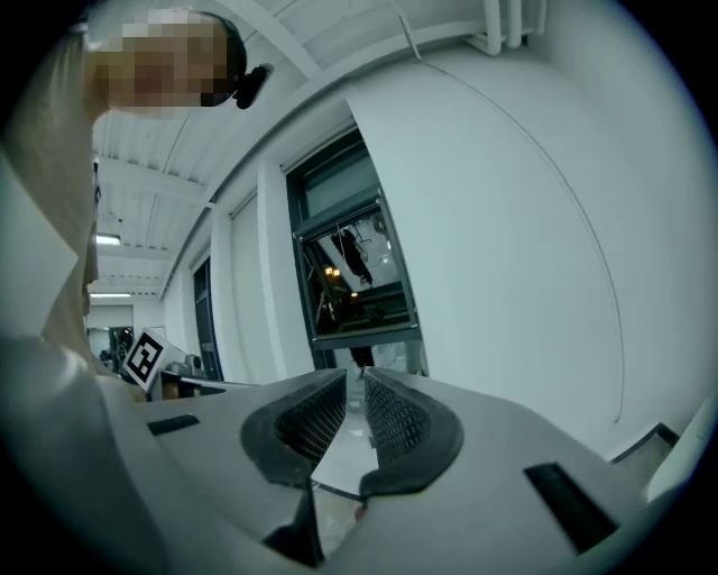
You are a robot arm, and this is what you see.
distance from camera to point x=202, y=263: 213.5 centimeters
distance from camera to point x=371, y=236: 101.6 centimeters
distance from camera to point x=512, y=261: 45.8 centimeters
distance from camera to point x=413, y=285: 61.6 centimeters
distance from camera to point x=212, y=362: 207.0 centimeters
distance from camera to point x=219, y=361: 193.7 centimeters
